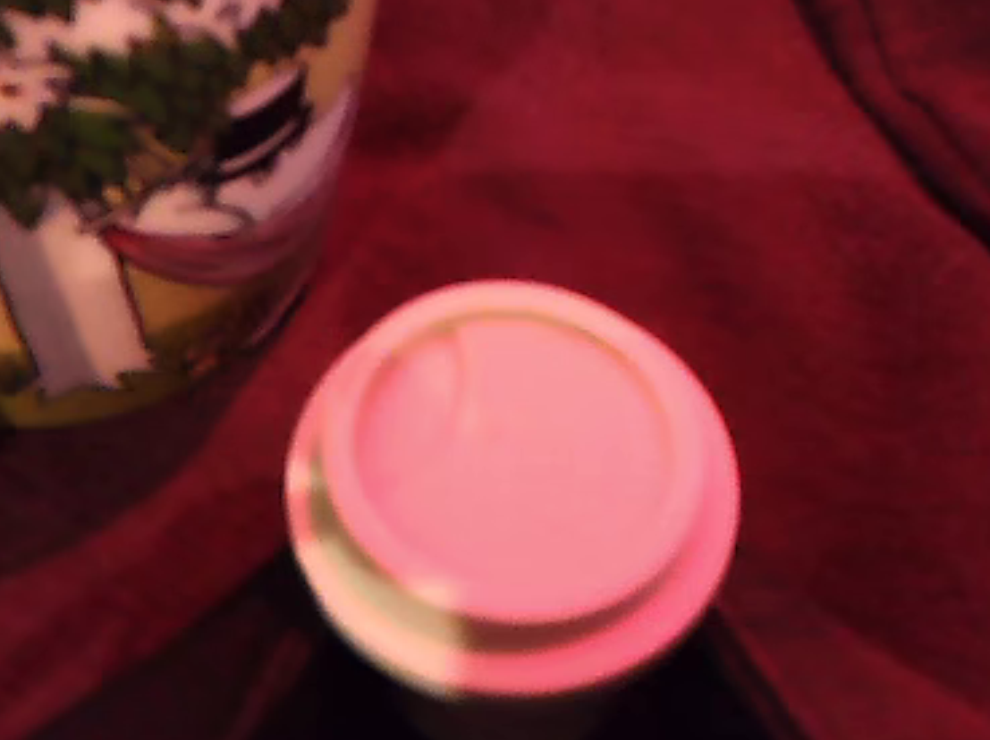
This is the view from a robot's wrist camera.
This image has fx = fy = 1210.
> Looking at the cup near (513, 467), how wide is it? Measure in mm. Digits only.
35
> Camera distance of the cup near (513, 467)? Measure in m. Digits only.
0.097
